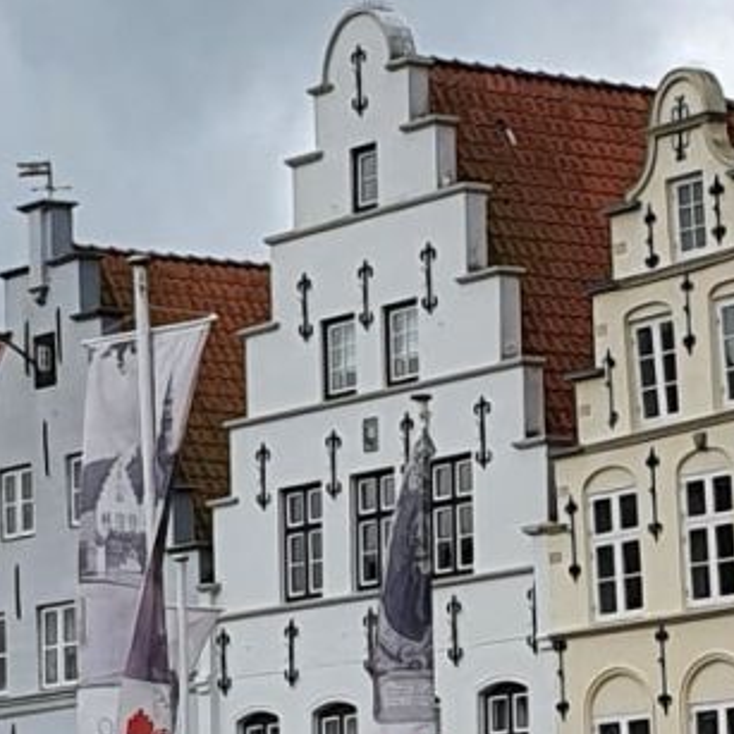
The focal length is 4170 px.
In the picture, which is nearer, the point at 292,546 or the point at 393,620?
the point at 393,620

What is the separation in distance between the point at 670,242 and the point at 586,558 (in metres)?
4.12

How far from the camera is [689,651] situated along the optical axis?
49.3 meters

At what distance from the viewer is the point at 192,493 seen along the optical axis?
59.6m

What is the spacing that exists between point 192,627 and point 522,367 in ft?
27.7

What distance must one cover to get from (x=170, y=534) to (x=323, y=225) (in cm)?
556

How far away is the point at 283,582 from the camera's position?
56272mm

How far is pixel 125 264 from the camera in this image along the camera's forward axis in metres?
62.0

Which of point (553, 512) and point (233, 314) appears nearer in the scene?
point (553, 512)

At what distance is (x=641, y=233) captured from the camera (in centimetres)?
5019

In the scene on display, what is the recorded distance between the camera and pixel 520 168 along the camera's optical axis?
54.5 meters

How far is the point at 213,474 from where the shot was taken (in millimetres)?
60058

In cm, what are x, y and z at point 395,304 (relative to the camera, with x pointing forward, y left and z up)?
(5447, -37, 81)

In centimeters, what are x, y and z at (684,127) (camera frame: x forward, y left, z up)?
(4960, -378, 284)

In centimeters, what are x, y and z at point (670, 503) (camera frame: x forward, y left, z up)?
(4970, -363, -163)

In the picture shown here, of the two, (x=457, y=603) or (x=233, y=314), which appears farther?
(x=233, y=314)

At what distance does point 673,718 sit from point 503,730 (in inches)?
139

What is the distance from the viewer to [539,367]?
171 ft

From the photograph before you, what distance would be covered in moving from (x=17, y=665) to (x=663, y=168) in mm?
16703

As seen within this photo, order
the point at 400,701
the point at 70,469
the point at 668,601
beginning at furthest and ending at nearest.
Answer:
1. the point at 70,469
2. the point at 668,601
3. the point at 400,701

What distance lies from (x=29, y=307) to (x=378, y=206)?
9.78m

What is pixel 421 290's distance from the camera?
53843mm

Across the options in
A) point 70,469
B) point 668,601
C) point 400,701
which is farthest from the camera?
point 70,469
